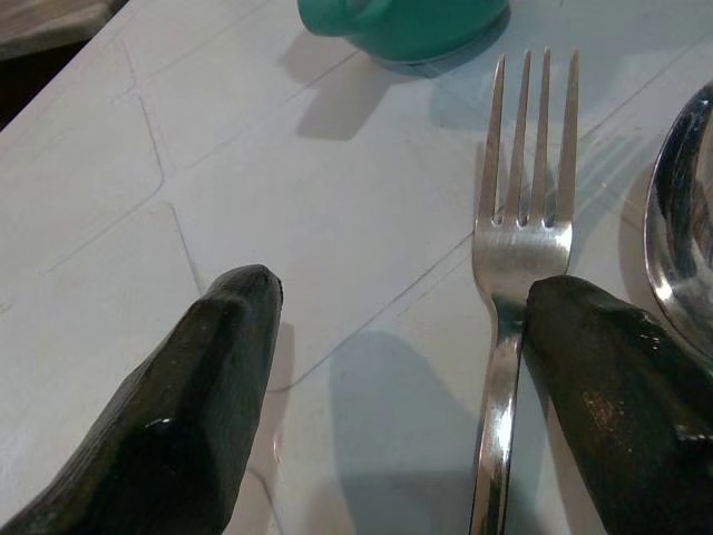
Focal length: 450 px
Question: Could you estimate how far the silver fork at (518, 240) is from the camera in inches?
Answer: 4.3 in

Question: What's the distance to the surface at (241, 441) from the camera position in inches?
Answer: 3.0 in

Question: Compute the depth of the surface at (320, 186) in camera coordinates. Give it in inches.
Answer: 5.8 in

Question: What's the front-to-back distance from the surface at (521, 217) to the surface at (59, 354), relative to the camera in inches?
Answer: 1.1 in

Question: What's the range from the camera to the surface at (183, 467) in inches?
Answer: 2.4 in

